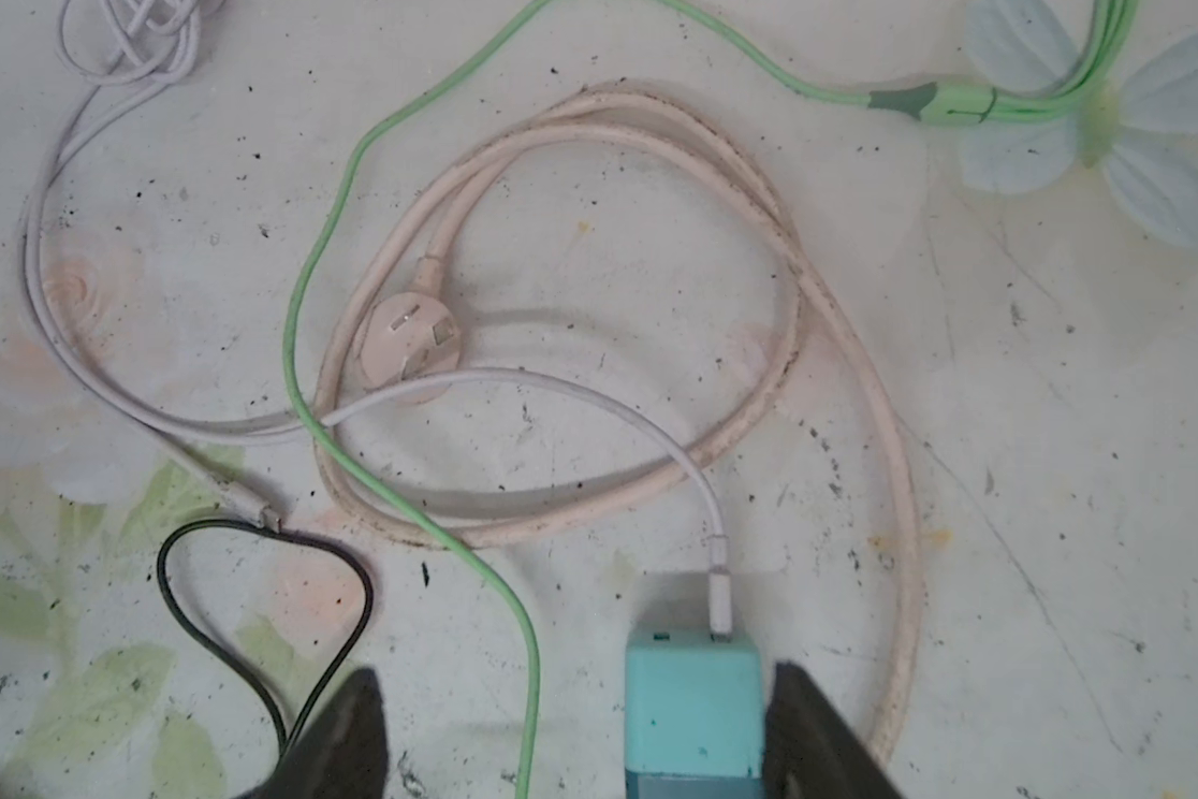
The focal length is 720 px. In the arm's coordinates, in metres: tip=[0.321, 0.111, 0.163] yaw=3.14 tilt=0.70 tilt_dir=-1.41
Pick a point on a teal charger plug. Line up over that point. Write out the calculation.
Teal charger plug: at (692, 727)
Spot straight below the gripper: (628, 561)
Offset right in the picture ≈ 0.020 m
Offset up in the picture ≈ -0.039 m
Picture right, in the arm's axes = (cos(yaw), sin(yaw)) = (cos(3.14), sin(3.14)) = (-1.000, 0.002)
Picture up, in the arm's axes = (-sin(yaw), cos(yaw)) = (-0.002, -1.000)
Move = offset right × picture right + offset up × picture up = 0.020 × (-1.000, 0.002) + (-0.039) × (-0.002, -1.000) = (-0.020, 0.039) m
Goal = tip + move = (0.321, 0.111) + (-0.020, 0.039) = (0.301, 0.150) m
Distance to move = √((-0.020)² + 0.039²) = 0.044 m
Lined up before the move (within 0.02 m)? 0.044 ≥ 0.02, so no
